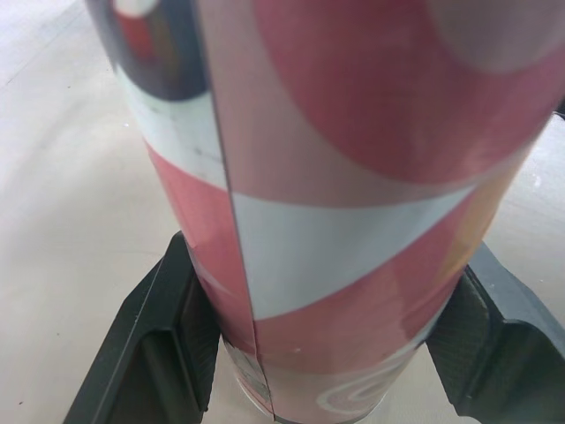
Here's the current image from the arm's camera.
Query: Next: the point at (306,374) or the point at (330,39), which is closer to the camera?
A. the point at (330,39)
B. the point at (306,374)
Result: A.
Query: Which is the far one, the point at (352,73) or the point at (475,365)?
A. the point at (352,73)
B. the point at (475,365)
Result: B.
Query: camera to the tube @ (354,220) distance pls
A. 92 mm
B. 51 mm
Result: B.
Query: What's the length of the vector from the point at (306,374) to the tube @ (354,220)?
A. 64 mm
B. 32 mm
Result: B.
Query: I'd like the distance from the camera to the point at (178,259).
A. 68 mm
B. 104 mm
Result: A.
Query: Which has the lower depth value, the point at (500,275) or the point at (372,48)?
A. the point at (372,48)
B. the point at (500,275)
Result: A.
